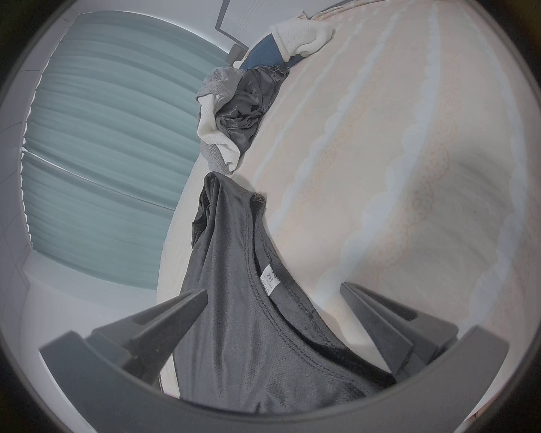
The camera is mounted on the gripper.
How far does the surface at [171, 215] lie from the point of view of this shot?
1) 307.1 centimetres 2) 633.3 centimetres 3) 148.9 centimetres 4) 72.2 centimetres
3) 148.9 centimetres
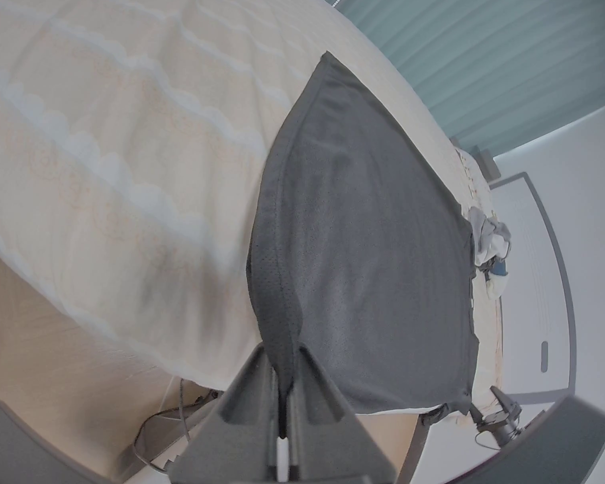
How far does the surface at [272, 99] lie from the point of view of this shot?
1) 16.2 centimetres 2) 33.0 centimetres
1) 16.2 centimetres
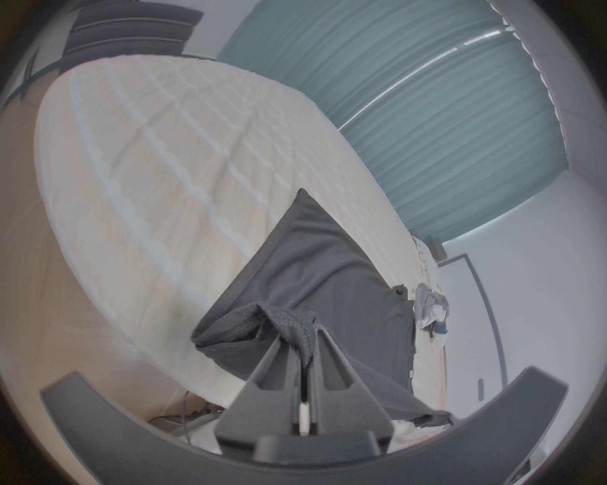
How far does the surface at [277, 195] lie from the point of view of this shot?
1) 12.2 centimetres 2) 26.1 centimetres
2) 26.1 centimetres
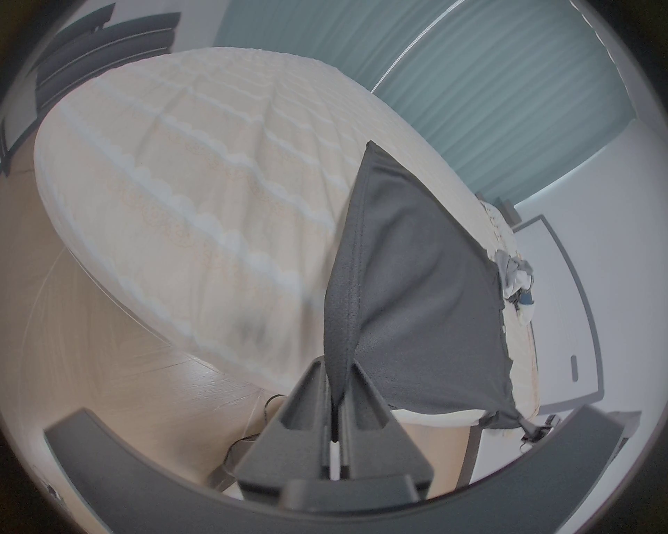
How far does the surface at [351, 171] lie from the point of view of this shot?
1) 24.5 centimetres 2) 36.9 centimetres
1) 24.5 centimetres
